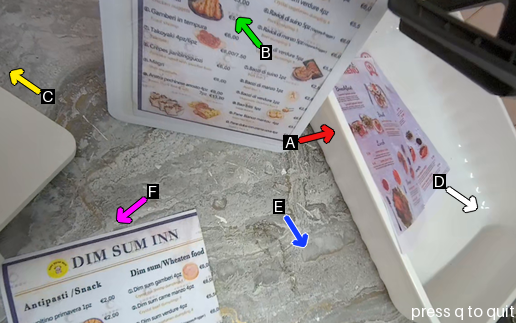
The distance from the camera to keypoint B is 19 centimeters.
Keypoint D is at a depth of 39 centimeters.
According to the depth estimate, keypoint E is 30 centimeters from the camera.
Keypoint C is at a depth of 26 centimeters.
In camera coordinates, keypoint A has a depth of 29 centimeters.
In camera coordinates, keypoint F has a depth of 26 centimeters.
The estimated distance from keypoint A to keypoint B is 14 centimeters.
